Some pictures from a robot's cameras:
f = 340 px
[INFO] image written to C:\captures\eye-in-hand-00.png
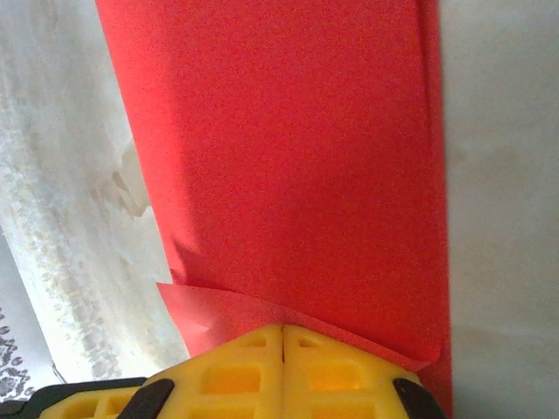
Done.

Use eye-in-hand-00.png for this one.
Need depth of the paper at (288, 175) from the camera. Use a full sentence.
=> From where the picture was taken, the paper at (288, 175) is about 3.0 inches away.
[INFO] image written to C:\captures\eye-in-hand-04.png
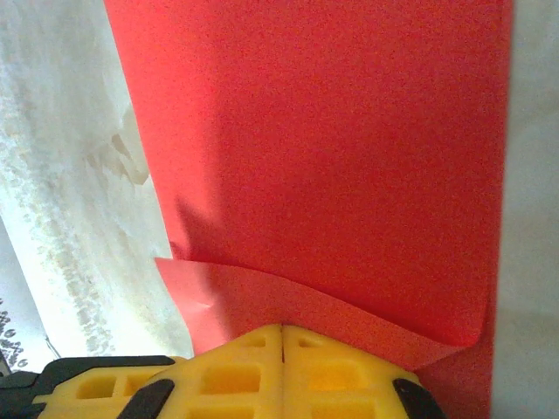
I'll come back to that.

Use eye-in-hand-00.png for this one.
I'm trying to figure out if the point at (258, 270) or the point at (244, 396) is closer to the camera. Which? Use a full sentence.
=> In the comparison between the point at (258, 270) and the point at (244, 396), the closer to the camera is the point at (244, 396).
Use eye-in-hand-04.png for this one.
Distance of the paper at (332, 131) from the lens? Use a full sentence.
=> The distance from the camera to the paper at (332, 131) comes out to 2.5 inches.
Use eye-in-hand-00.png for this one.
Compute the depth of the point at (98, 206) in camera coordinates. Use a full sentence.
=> The image puts the point at (98, 206) at a depth of 6.8 inches.
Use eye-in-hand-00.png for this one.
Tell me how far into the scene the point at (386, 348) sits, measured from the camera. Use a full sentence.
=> Looking through the camera, the point at (386, 348) is about 2.8 inches away.
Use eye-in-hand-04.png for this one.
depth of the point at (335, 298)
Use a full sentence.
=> The z-distance from the camera to the point at (335, 298) is 3.0 inches.
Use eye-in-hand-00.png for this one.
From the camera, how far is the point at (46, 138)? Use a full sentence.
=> By my estimate, the point at (46, 138) is 7.9 inches from the camera.
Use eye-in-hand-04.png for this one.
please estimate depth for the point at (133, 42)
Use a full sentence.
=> The distance from the camera to the point at (133, 42) is 4.0 inches.
